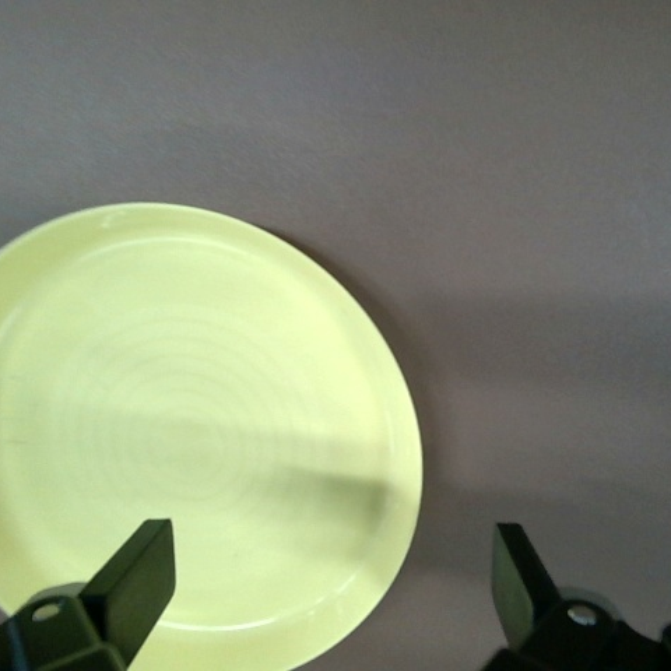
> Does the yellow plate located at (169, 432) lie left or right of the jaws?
Left
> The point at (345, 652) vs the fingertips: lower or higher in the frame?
Lower
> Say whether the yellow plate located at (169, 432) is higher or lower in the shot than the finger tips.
Higher
